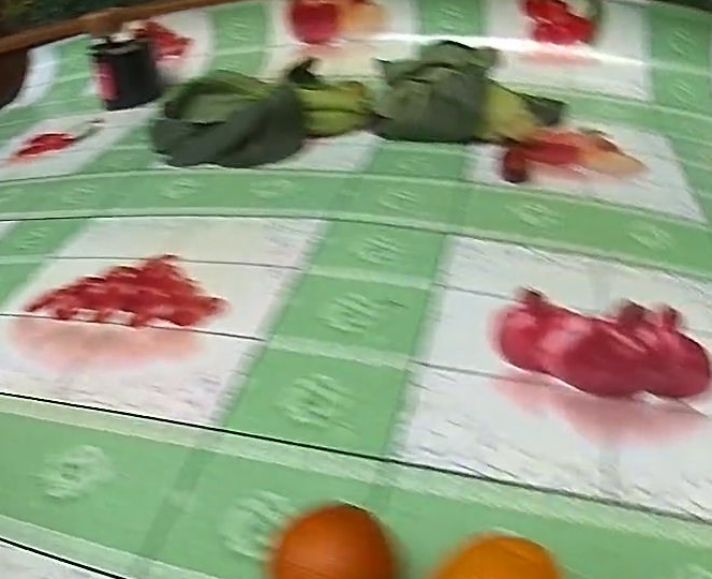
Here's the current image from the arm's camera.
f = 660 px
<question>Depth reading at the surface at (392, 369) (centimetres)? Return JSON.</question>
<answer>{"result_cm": 23.3}</answer>
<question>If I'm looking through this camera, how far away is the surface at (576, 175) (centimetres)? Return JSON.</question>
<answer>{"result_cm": 37.7}</answer>
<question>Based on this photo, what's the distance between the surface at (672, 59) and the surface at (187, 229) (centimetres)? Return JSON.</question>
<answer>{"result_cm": 43.2}</answer>
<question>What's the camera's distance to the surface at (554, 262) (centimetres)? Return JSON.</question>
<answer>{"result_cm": 29.3}</answer>
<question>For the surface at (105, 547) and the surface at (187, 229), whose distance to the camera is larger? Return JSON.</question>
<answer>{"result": "surface at (187, 229)"}</answer>
